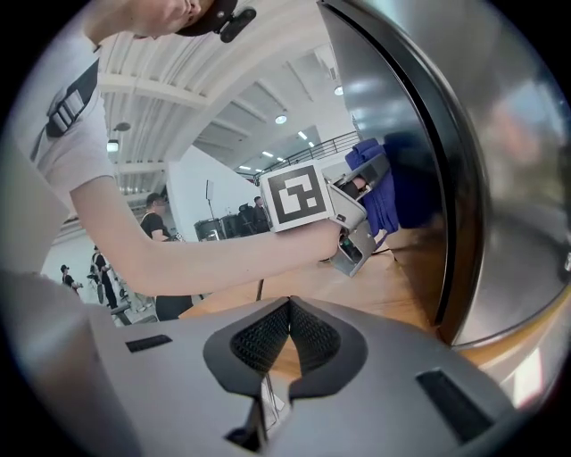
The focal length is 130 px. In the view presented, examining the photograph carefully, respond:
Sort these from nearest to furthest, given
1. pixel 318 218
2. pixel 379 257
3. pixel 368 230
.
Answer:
pixel 318 218 → pixel 368 230 → pixel 379 257

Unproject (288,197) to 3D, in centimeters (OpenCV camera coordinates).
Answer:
(0.1, -3.4, 14.5)

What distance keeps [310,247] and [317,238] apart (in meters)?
0.01

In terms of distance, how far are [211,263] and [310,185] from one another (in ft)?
0.49

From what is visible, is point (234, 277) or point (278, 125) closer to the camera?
point (234, 277)

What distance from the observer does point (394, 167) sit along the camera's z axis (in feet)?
0.55

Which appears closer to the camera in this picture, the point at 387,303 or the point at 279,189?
the point at 279,189

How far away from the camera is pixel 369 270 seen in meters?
0.31

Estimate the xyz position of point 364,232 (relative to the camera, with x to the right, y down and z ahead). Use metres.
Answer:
(0.106, 0.005, 0.172)

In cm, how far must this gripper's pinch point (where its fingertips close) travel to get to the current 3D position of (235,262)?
7.5

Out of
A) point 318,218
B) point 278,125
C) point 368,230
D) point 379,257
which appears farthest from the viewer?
point 278,125

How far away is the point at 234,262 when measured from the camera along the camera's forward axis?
0.505 feet

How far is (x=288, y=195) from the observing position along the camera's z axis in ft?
0.47

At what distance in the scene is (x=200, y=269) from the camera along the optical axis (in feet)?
0.48

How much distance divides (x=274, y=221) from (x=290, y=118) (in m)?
7.87

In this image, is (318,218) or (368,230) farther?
(368,230)

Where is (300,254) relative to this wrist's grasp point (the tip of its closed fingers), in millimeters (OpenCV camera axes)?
(22, -21, 61)

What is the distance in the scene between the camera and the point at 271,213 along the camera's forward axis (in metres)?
0.15

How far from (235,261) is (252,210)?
3.50m

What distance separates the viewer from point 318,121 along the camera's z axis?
553.6 cm

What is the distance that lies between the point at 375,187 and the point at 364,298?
20.6cm

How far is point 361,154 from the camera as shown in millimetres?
183

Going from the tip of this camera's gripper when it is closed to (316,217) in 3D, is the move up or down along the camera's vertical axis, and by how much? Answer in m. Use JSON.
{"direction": "up", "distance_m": 0.066}

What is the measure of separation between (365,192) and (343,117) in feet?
24.99

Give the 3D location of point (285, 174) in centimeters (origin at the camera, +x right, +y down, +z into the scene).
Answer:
(-0.2, -6.1, 14.4)

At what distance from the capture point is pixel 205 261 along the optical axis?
14.9 cm

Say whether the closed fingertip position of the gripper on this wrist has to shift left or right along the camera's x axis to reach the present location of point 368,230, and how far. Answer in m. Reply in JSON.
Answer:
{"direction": "right", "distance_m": 0.121}
